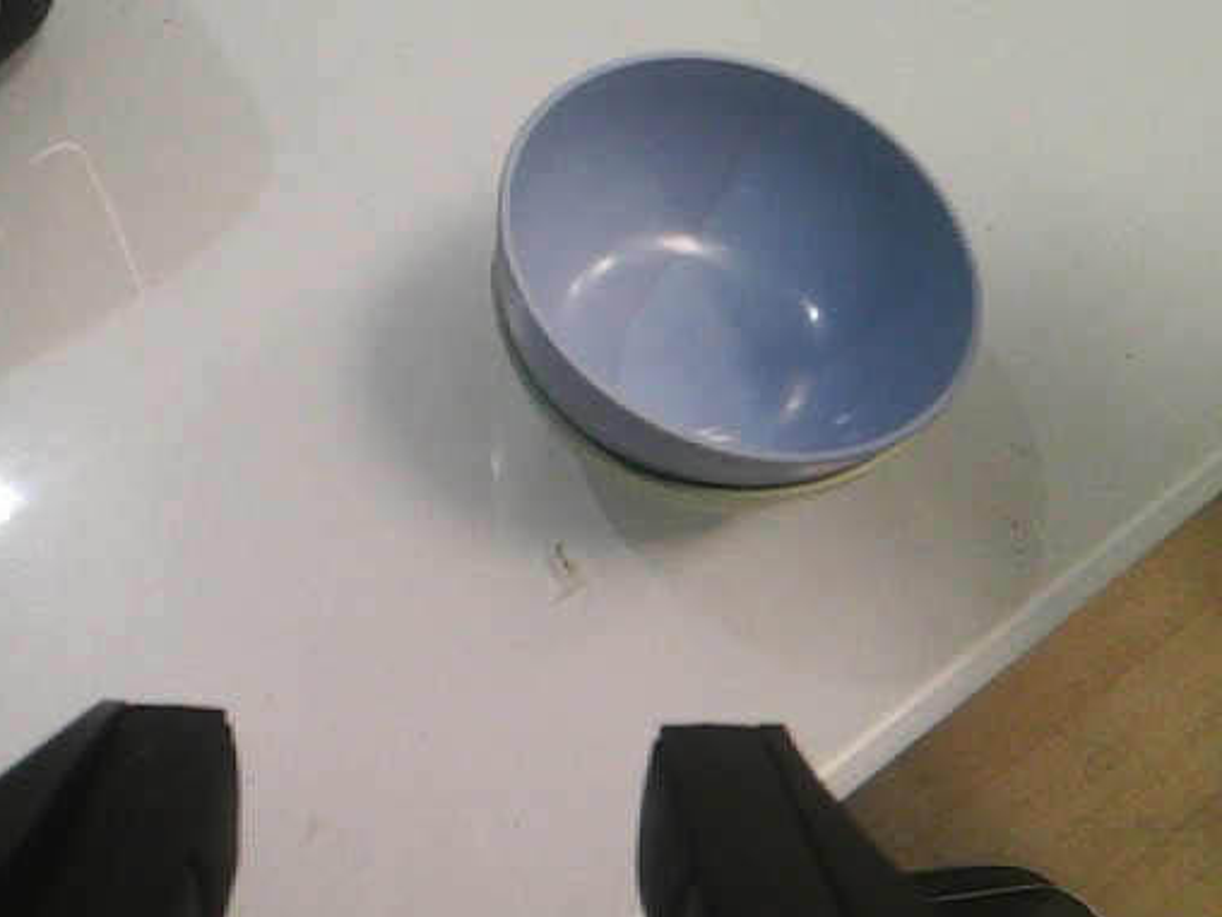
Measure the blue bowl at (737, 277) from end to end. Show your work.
Actual size ≈ 13.3 cm
Opposite edges: (494, 270), (973, 270)
Apparent size = 973 − 494 = 479 px
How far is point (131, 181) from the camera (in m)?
0.42
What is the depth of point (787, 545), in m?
0.36
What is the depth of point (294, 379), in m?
0.39
